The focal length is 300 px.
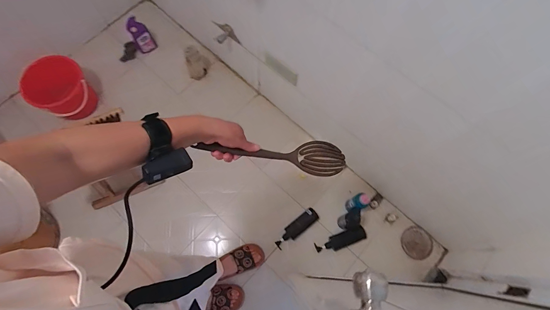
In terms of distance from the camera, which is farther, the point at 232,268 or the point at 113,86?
the point at 113,86

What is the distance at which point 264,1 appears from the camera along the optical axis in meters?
1.12

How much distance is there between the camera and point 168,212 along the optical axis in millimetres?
1345

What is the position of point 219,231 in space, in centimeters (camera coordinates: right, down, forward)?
(-25.6, 35.4, 138.4)

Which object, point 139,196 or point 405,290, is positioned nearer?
point 405,290

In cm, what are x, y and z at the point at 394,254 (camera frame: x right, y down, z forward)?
(54.4, 45.1, 136.3)

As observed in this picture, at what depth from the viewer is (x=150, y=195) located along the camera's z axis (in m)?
1.33

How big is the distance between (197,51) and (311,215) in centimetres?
91.7

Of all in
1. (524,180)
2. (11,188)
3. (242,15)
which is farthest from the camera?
(242,15)

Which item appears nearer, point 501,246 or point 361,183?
point 501,246

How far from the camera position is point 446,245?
1321 mm

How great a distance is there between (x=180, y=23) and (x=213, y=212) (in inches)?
37.86

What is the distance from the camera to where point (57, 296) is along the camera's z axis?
0.23 metres

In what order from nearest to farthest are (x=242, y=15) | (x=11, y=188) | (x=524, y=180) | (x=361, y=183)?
(x=11, y=188) → (x=524, y=180) → (x=242, y=15) → (x=361, y=183)

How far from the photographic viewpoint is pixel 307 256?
130.5 centimetres

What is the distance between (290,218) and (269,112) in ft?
1.79

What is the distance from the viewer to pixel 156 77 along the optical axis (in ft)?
4.87

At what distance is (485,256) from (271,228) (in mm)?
828

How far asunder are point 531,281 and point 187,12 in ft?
5.61

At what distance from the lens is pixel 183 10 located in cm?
146.9

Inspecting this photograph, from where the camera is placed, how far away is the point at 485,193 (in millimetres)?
1159

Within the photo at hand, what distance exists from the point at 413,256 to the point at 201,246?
958 millimetres

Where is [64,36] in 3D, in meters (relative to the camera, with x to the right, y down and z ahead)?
(-0.982, -0.549, 1.391)
